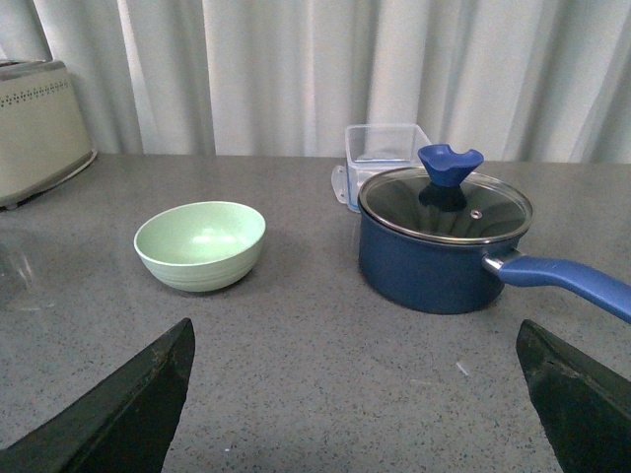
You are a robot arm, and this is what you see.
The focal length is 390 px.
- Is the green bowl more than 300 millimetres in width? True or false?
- false
